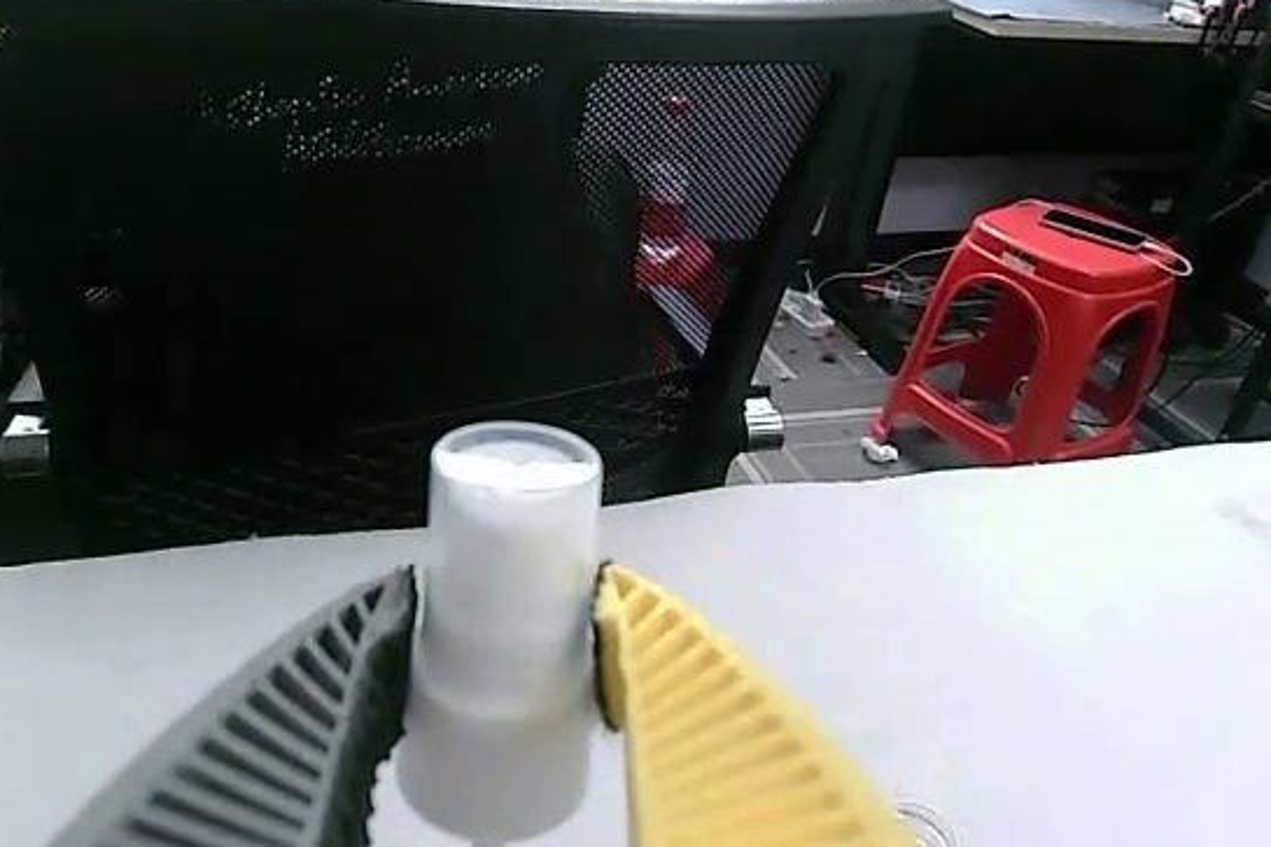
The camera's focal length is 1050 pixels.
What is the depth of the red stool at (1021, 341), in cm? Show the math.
Actual size ≈ 39.9 cm
Opposite edges: (921, 310), (1150, 383)
Size in pixels = √((1150 − 921)² + (383 − 310)²) = 240 px
Depth = focal length × actual size ÷ size in pixels = 1050 × 39.9 ÷ 240 = 174.6 cm
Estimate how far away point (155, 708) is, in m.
0.363
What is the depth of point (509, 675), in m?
0.119
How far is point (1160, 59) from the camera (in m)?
2.108
